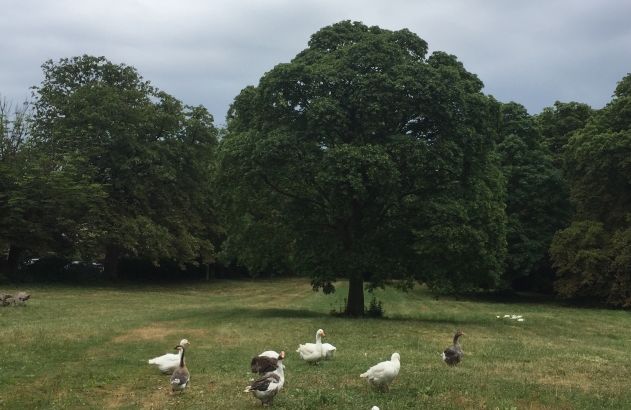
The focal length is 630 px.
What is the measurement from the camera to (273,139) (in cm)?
2544

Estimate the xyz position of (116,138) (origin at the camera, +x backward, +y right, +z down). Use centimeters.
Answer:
(-4771, -1502, -503)

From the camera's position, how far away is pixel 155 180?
164 ft

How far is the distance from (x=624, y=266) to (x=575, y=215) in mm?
8252

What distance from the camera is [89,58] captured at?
50561mm

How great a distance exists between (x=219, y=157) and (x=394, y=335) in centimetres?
1218

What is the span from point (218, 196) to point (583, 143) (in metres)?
27.2

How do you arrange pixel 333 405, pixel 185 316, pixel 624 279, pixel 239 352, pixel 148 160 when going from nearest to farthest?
1. pixel 333 405
2. pixel 239 352
3. pixel 185 316
4. pixel 624 279
5. pixel 148 160

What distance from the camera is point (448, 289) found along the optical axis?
87.7ft

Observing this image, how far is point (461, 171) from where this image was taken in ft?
86.4

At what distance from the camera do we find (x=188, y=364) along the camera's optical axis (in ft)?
50.4

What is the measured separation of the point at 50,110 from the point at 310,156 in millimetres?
31011

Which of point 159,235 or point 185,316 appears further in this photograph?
point 159,235

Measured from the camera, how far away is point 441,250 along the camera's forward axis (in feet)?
84.0

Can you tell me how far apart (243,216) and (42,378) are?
18230 mm

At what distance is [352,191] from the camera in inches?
1038

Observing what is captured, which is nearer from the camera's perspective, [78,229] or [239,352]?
[239,352]

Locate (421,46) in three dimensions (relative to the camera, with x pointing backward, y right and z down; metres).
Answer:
(-28.63, 4.88, -7.29)

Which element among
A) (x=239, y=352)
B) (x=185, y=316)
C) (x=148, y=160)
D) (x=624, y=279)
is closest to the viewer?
(x=239, y=352)

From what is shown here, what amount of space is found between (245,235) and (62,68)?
2856 cm

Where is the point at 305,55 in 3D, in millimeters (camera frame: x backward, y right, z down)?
(-29017, -461, -6938)

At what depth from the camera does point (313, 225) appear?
29.2 meters

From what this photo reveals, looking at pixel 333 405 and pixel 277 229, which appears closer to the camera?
pixel 333 405
